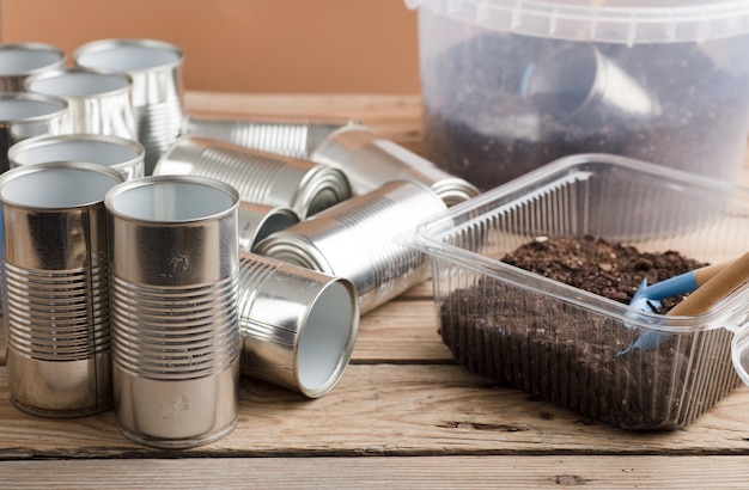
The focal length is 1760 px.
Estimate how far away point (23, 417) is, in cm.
97.1
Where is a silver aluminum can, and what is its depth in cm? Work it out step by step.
Location: (174, 308)
Endpoints: (171, 177), (178, 447)
Span in the image = sqrt((178 - 171)^2 + (447 - 177)^2) = 270 px
Real span ≈ 14.2 cm
Depth = focal length * real span / span in the image = 1760 * 14.2 / 270 = 92.6 cm
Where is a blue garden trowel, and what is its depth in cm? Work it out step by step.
Location: (664, 292)
Endpoints: (616, 354), (748, 255)
Span in the image = sqrt((748 - 616)^2 + (354 - 255)^2) = 165 px
Real span ≈ 9.3 cm
Depth = focal length * real span / span in the image = 1760 * 9.3 / 165 = 99.2 cm
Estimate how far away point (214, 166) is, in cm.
116.5
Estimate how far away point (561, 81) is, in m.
1.17
